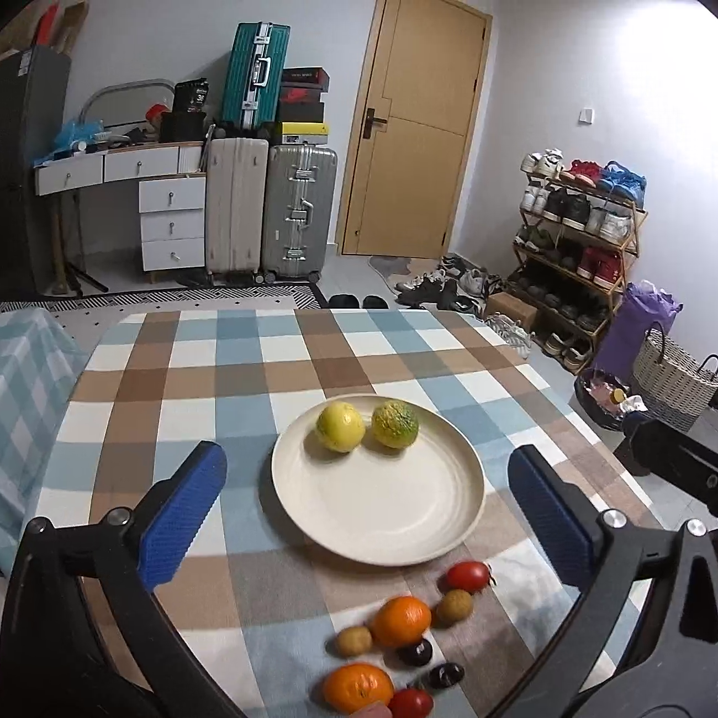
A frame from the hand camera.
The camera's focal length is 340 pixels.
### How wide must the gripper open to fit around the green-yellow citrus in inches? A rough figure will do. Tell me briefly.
The green-yellow citrus is approximately 2 inches in width.

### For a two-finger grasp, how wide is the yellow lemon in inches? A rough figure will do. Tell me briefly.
The yellow lemon is approximately 2 inches in width.

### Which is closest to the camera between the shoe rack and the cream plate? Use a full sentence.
Checking the shoe rack against the cream plate, the one with less depth is the cream plate.

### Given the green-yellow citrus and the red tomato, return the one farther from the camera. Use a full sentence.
Between the green-yellow citrus and the red tomato, the object deeper in the scene is the green-yellow citrus.

